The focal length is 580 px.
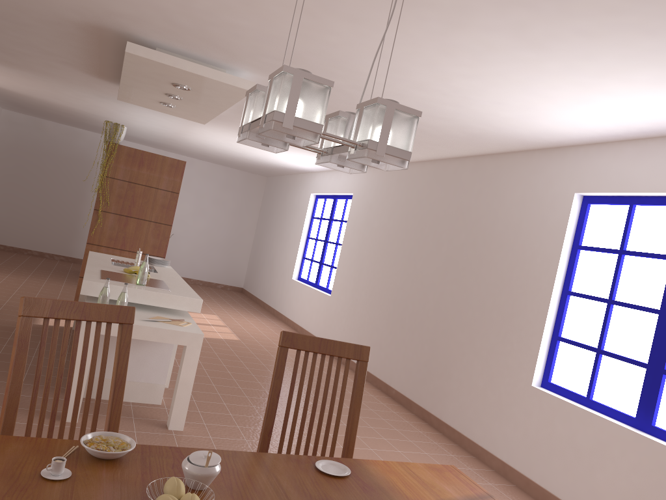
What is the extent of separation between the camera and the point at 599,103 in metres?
3.26

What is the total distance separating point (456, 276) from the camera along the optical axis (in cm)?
530

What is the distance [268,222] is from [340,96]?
7.25m

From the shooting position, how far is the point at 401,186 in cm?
663

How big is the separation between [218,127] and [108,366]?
152 inches

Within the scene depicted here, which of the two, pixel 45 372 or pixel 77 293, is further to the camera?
pixel 77 293

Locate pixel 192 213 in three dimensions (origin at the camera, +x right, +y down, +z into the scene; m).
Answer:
(-2.86, -0.73, 11.70)

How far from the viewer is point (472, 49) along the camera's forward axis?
9.47ft

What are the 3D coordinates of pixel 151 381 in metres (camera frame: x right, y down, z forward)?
(-1.29, 0.94, 4.12)

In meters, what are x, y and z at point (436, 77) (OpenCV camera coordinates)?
(0.62, -1.02, 3.43)

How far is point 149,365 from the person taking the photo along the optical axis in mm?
4107

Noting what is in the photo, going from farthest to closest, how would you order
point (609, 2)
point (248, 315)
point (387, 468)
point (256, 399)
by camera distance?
point (248, 315)
point (256, 399)
point (609, 2)
point (387, 468)

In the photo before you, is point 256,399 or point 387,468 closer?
point 387,468

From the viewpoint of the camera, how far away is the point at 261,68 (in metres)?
4.05

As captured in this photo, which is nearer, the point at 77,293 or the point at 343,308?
the point at 77,293

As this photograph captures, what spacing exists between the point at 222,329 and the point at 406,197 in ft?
9.94

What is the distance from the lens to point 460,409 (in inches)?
192

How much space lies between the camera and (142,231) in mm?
6883

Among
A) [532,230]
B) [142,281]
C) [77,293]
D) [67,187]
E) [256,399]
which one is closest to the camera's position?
[142,281]

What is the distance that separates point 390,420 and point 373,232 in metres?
2.61

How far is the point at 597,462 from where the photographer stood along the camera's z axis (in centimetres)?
357

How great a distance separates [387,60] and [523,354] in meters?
2.40

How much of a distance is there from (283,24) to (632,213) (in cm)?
255
